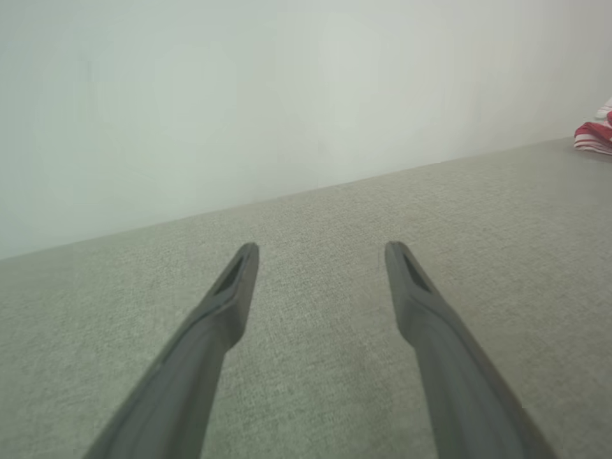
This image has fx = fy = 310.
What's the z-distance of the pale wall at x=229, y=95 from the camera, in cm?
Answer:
I'd estimate 40.8 centimeters.
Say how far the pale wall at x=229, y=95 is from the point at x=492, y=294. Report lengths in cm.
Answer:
It's about 37.9 centimeters.
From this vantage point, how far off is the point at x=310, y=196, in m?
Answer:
Maybe 0.307 meters.
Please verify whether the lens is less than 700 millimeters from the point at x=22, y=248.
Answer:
Yep.
